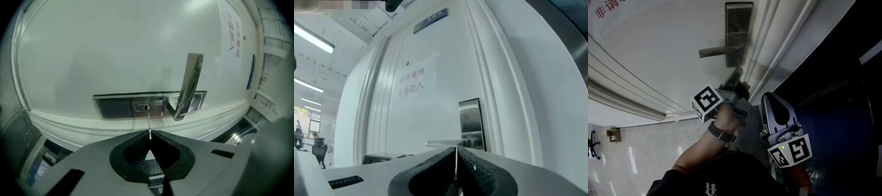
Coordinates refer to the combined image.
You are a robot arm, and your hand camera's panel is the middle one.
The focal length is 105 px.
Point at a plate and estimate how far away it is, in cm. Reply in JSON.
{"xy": [470, 121], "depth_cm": 29.3}
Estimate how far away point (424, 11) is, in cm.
67.4
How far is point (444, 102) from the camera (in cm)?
35.6
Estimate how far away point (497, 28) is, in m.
0.296
